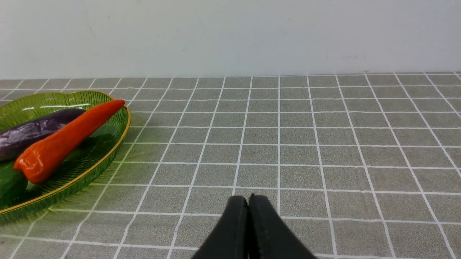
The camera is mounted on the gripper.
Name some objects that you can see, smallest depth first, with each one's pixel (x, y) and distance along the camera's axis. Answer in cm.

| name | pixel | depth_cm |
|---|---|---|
| green vegetable | [13, 183] | 35.5 |
| orange carrot | [37, 162] | 36.3 |
| purple eggplant | [13, 141] | 39.3 |
| green basket | [85, 163] | 40.7 |

